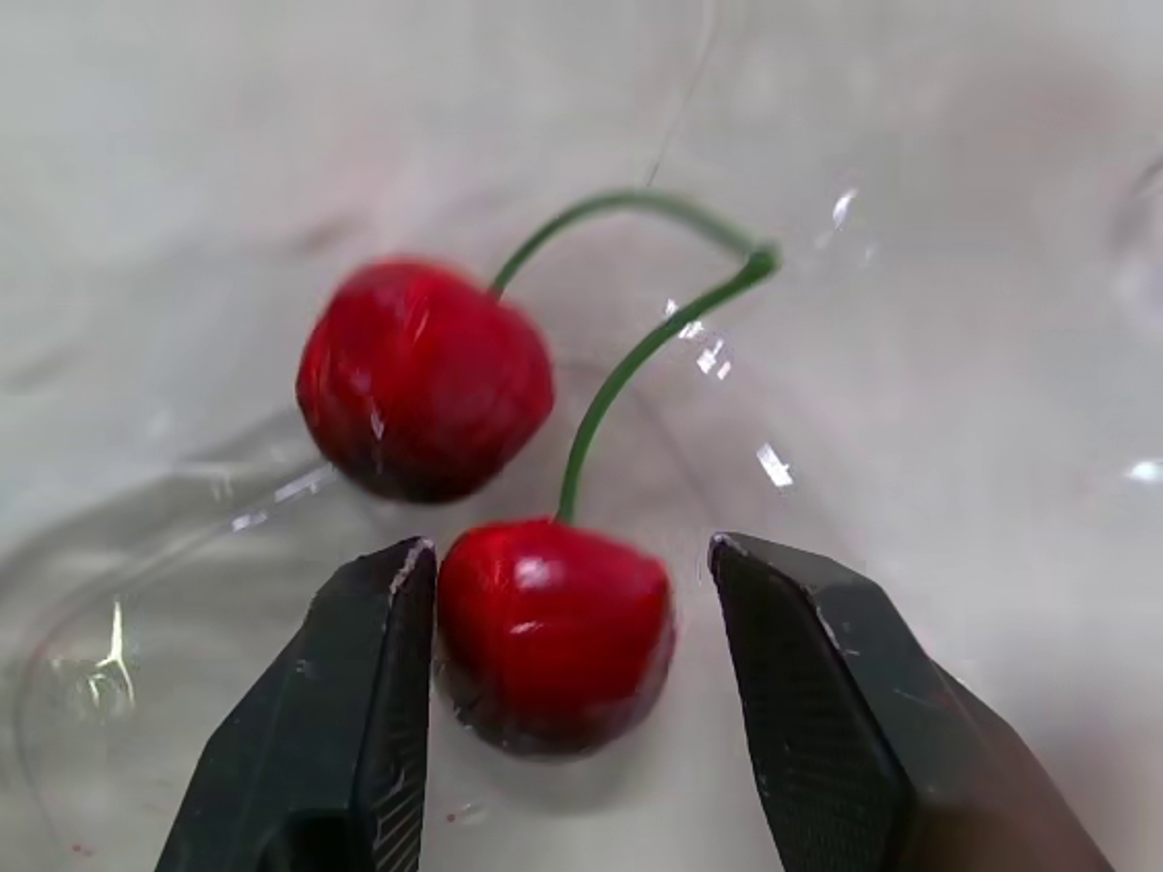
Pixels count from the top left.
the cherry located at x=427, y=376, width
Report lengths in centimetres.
2.9
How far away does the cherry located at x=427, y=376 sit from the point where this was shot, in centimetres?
9.4
